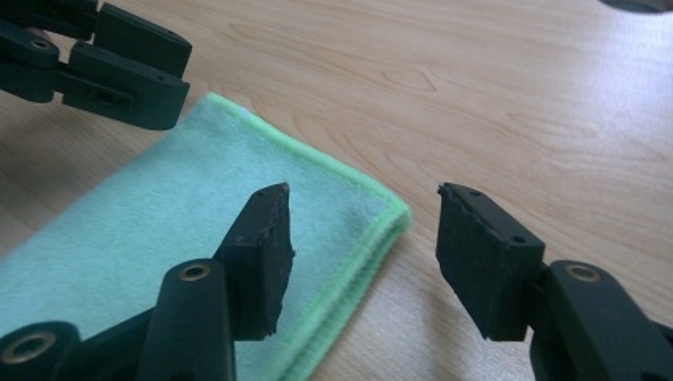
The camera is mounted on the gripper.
How far away from the viewer does the spot at (x=240, y=364) sit? Give it in metres. Tell me briefly.
Maybe 0.10 meters.
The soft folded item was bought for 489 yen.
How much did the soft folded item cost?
The soft folded item cost 489 yen.
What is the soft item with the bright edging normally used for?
It is normally used for wiping or drying things.
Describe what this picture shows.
A folded teal cloth with a light green border lies on a light wood-grain surface, with dark gripper parts around it.
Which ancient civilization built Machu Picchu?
The Inca
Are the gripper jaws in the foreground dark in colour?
Yes, they are dark.
Tell me by how much the spot at (x=648, y=135) is farther from the camera than the spot at (x=402, y=319). Give it in metres. Tell me briefly.
About 0.03 meters further away.
What depth does the camera see the cloth at (x=159, y=238) at? Give it in metres. Tell me briefly.
Close to 0.14 meters.
Is the spot at (x=532, y=281) more remote from the camera than the spot at (x=134, y=53)?
No.
